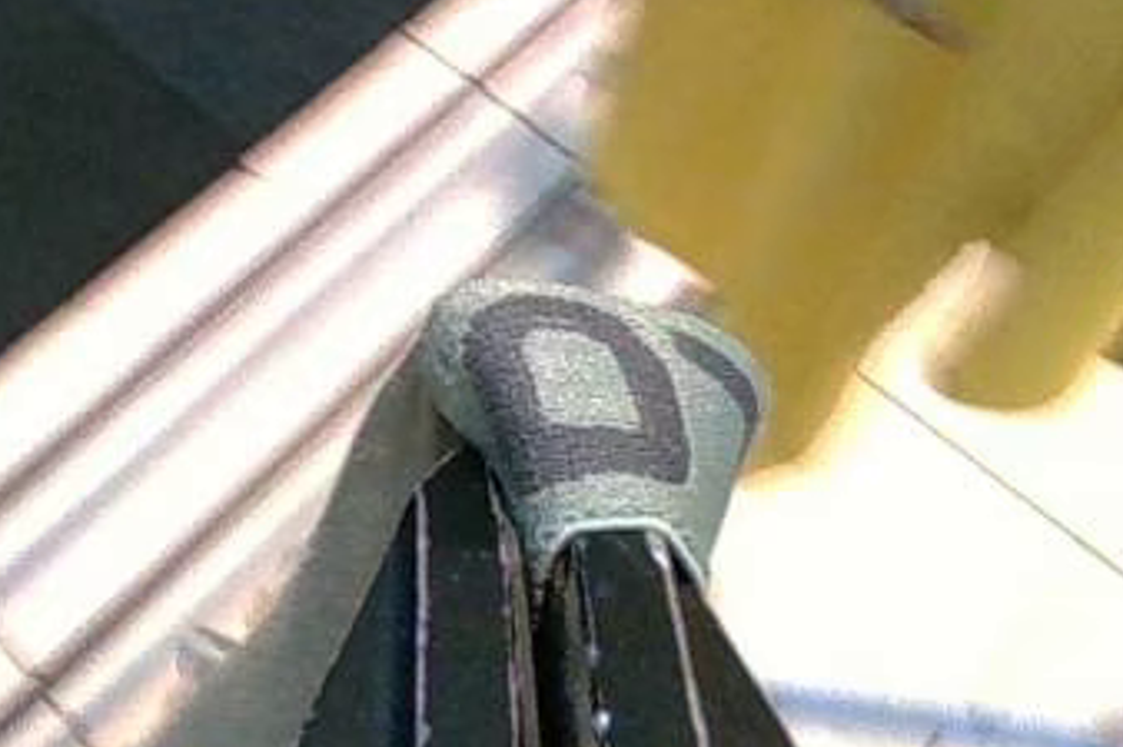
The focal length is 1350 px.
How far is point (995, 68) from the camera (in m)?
0.495
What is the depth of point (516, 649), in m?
0.082
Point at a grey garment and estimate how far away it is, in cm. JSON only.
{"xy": [616, 410], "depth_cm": 9.8}
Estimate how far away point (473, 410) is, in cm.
10.0
